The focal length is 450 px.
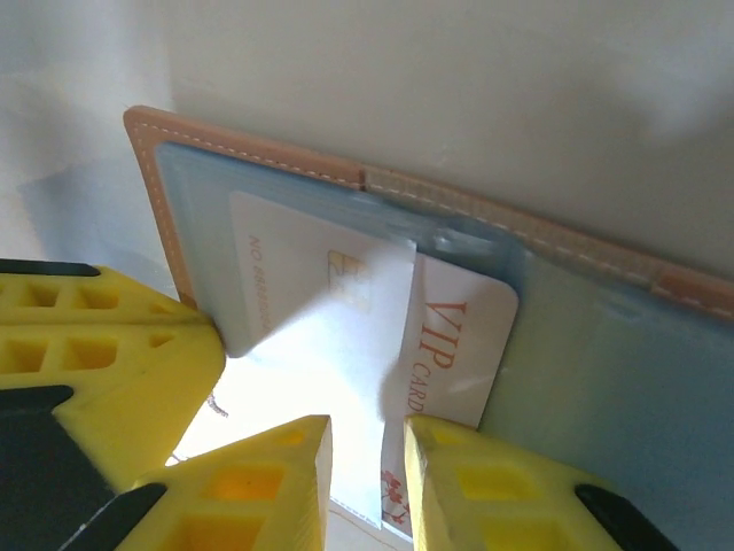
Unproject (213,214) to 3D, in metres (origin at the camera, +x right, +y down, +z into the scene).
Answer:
(-0.031, -0.012, 0.091)

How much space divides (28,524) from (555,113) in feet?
0.39

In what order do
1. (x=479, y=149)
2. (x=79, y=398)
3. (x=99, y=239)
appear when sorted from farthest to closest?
(x=99, y=239) → (x=79, y=398) → (x=479, y=149)

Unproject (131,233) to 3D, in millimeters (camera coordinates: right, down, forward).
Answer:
(-71, -13, 136)

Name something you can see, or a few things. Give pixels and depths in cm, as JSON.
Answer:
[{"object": "white chip card", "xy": [311, 333], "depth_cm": 9.4}, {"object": "white card lettered VIP", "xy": [459, 333], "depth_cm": 7.3}]

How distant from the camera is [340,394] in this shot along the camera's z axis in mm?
100

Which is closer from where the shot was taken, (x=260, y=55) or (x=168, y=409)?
(x=260, y=55)

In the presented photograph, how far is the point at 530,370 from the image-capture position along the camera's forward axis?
0.07 meters

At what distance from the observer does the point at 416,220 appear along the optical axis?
6.7 centimetres

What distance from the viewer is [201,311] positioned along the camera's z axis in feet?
0.38

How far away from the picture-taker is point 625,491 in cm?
7.1

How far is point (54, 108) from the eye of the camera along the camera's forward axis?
0.12 m

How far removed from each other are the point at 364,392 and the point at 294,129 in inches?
2.12

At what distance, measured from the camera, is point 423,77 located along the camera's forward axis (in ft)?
0.20

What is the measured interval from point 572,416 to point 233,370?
0.09 metres

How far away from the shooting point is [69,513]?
9.2cm

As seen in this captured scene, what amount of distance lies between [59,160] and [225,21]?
0.10 m

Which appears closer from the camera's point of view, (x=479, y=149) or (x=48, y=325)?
(x=479, y=149)
